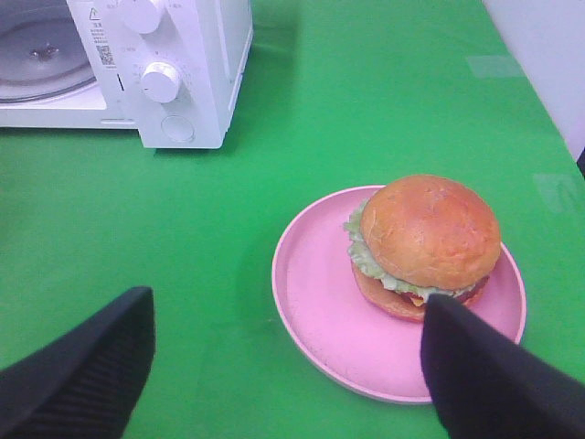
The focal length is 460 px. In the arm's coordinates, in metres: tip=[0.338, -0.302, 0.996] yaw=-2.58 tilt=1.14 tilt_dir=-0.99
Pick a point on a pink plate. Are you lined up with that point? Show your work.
Pink plate: at (320, 312)
Spot straight below the gripper: below the image
Gap right in the image ≈ 0.016 m
Gap up in the image ≈ 0.144 m
Image right, in the arm's axes = (cos(yaw), sin(yaw)) = (cos(-2.58), sin(-2.58)) = (-0.846, -0.533)
Image up, in the arm's axes = (-sin(yaw), cos(yaw)) = (0.533, -0.846)
Move = gap right × image right + gap up × image up = 0.016 × (-0.846, -0.533) + 0.144 × (0.533, -0.846) = (0.063, -0.130) m
New position = tip + move = (0.338, -0.302) + (0.063, -0.130) = (0.401, -0.432) m
Length of the move = √(0.063² + (-0.130)²) = 0.144 m
Lined up (within 0.02 m)? 0.144 ≥ 0.02, so no
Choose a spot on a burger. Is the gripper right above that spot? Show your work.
Burger: at (425, 241)
Spot straight below the gripper: below the image
Gap right in the image ≈ 0.084 m
Gap up in the image ≈ 0.141 m
Image right, in the arm's axes = (cos(yaw), sin(yaw)) = (cos(-2.58), sin(-2.58)) = (-0.846, -0.533)
Image up, in the arm's axes = (-sin(yaw), cos(yaw)) = (0.533, -0.846)
Move = gap right × image right + gap up × image up = 0.084 × (-0.846, -0.533) + 0.141 × (0.533, -0.846) = (0.004, -0.164) m
New position = tip + move = (0.338, -0.302) + (0.004, -0.164) = (0.342, -0.466) m
Length of the move = √(0.004² + (-0.164)²) = 0.164 m
Lined up (within 0.02 m)? 0.164 ≥ 0.02, so no
